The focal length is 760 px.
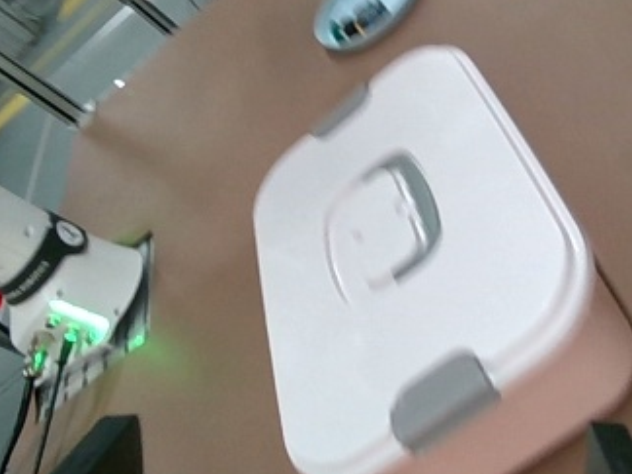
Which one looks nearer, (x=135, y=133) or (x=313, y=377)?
(x=313, y=377)

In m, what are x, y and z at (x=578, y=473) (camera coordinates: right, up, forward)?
(0.182, -0.163, 0.519)

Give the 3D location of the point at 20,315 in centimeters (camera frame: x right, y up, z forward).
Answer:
(-36.8, -9.5, 102.1)

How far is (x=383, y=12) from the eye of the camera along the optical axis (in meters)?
1.00

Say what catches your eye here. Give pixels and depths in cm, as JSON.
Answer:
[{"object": "box", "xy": [416, 277], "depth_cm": 50.2}]

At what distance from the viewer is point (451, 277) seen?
48.0cm

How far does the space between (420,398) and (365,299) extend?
0.316 ft

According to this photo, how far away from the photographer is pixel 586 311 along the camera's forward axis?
42.5 centimetres

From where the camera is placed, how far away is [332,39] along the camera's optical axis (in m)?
1.05

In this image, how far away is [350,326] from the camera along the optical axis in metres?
0.52

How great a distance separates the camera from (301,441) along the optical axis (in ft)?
1.66

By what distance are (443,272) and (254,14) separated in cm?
96.0

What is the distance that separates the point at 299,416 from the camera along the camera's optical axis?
517mm

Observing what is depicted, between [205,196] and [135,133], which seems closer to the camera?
[205,196]

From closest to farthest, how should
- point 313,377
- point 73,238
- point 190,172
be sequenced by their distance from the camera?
1. point 313,377
2. point 73,238
3. point 190,172

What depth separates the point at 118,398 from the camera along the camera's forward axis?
0.97 metres

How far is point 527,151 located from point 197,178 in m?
0.72

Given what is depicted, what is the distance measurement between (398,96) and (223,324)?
395mm
